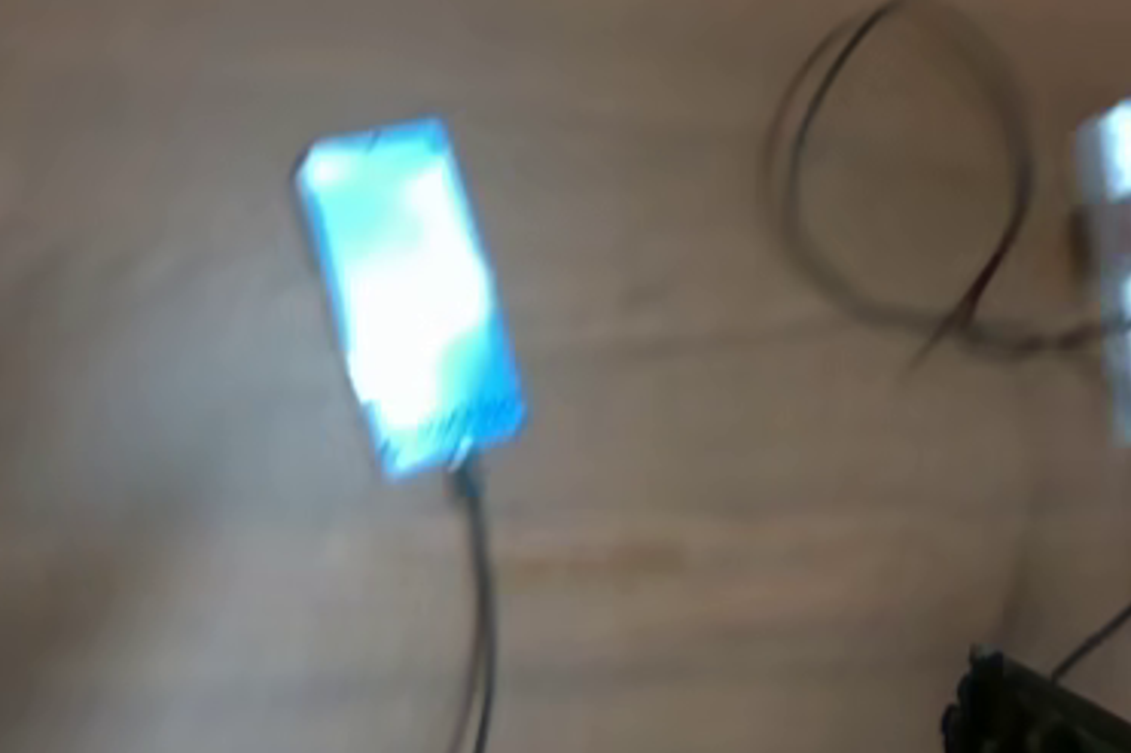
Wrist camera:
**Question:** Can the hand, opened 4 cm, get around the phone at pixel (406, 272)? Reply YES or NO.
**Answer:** NO.

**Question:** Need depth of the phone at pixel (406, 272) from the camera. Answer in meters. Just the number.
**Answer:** 0.478

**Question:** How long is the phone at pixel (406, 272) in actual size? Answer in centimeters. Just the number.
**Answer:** 16.4

